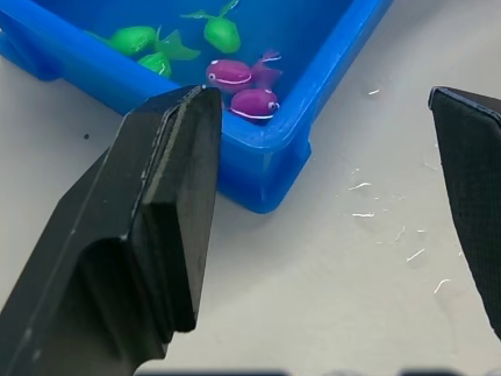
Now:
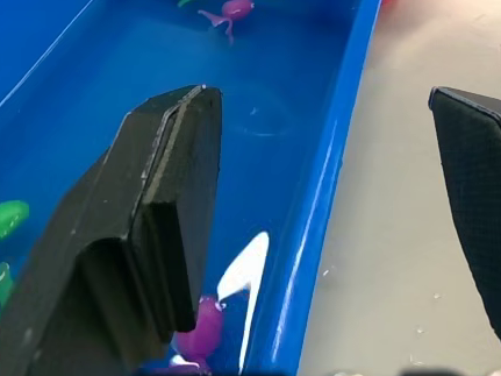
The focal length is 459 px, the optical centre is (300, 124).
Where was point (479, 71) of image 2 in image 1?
out of view
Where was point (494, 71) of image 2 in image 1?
out of view
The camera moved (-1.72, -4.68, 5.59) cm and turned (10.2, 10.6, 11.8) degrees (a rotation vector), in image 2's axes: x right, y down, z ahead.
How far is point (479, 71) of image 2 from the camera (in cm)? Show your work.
Same point in image 1: out of view, so can't triangulate
Estimated depth: about 33.1 cm
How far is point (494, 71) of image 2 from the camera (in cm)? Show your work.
Same point in image 1: out of view, so can't triangulate
Estimated depth: about 33.3 cm
